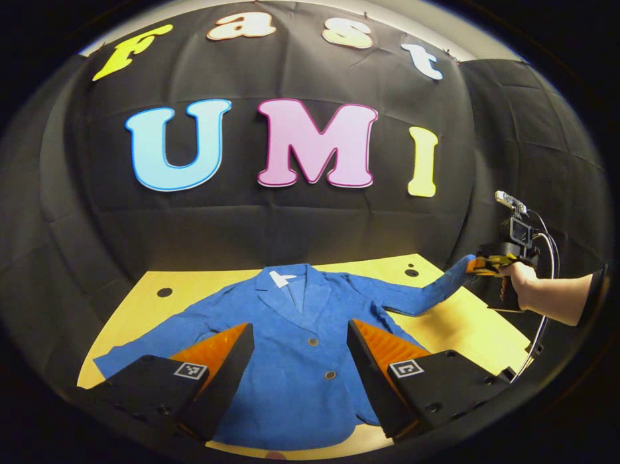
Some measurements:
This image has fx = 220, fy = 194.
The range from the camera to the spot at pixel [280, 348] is 36.5cm.
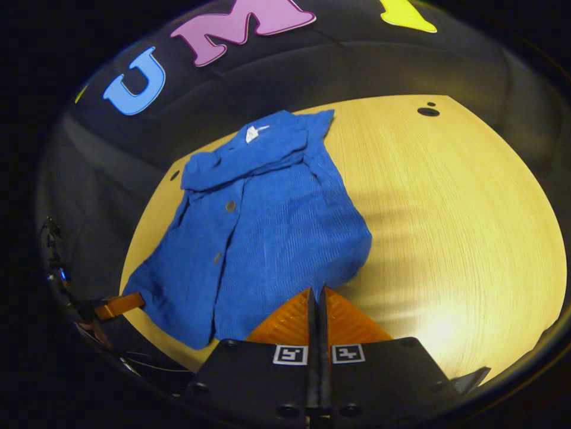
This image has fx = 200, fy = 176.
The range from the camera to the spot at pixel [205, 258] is 28.1cm.
